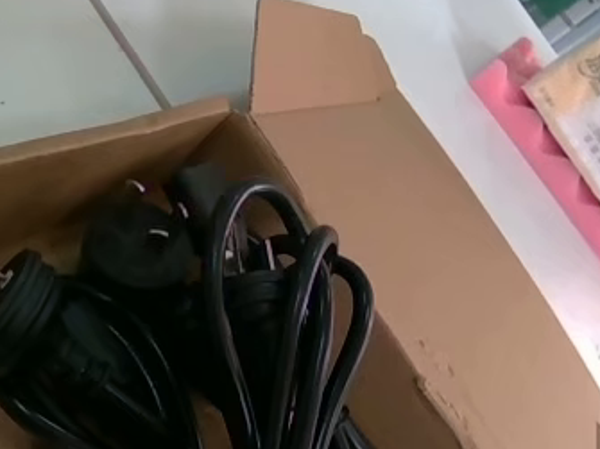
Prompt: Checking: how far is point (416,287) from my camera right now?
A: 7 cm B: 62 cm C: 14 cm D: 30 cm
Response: D

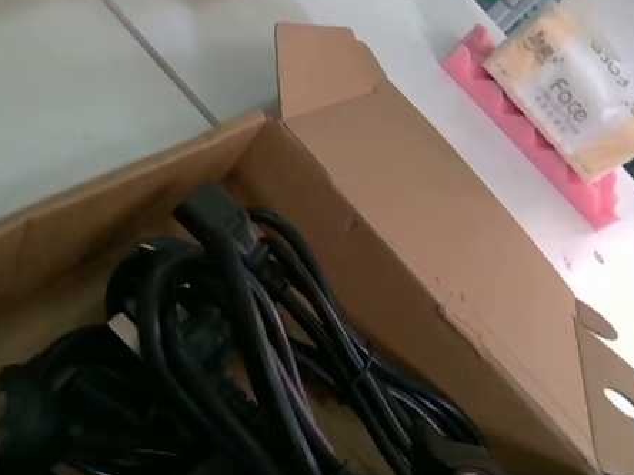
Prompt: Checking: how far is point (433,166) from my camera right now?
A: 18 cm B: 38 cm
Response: B

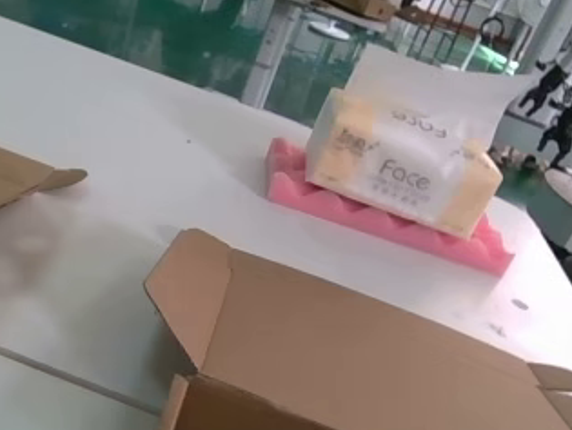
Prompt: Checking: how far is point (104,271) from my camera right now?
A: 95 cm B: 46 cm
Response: B

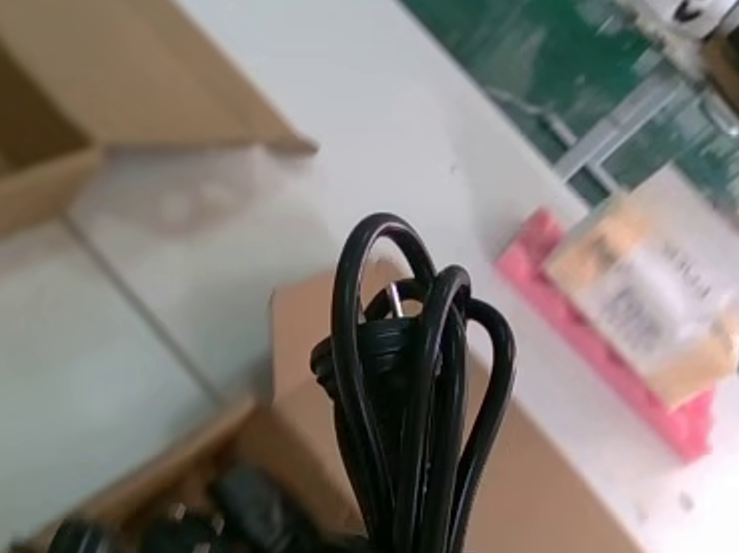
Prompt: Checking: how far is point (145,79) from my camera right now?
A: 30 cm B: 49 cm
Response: B

